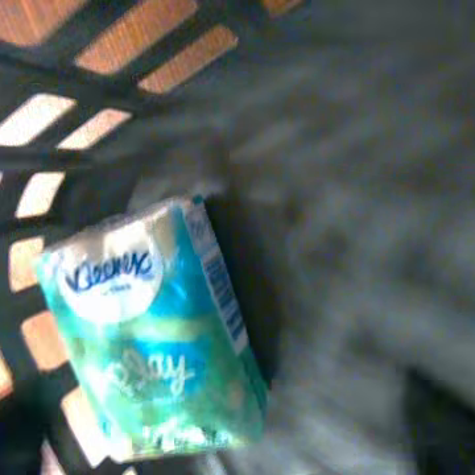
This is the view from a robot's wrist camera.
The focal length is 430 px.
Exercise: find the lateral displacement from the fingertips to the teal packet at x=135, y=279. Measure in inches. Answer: left by 1.0 inches
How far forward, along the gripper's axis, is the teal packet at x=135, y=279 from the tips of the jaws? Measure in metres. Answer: roughly 0.034 metres
